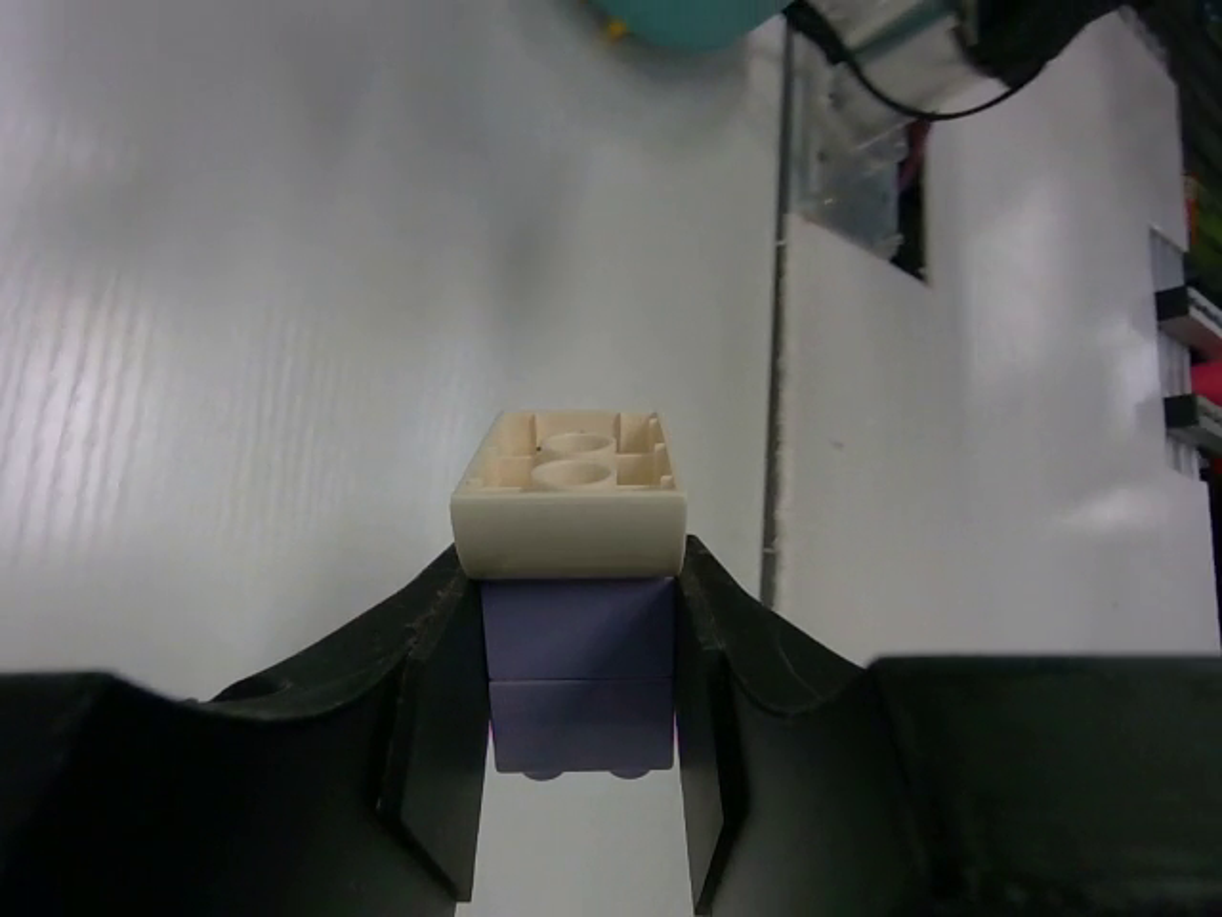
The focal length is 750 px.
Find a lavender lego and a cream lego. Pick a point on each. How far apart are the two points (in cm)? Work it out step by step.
Lavender lego: pixel (579, 669), depth: about 12.4 cm
Cream lego: pixel (569, 516), depth: about 10.2 cm
Offset in the image plane: about 2.7 cm
Depth offset = 12.4 - 10.2 = 2.2 cm
Total distance = sqrt(offset in the image plane^2 + depth offset^2) = sqrt(2.7^2 + 2.2^2) = 3.5 cm
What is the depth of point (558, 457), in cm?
12.8
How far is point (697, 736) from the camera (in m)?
0.098
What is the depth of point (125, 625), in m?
0.213
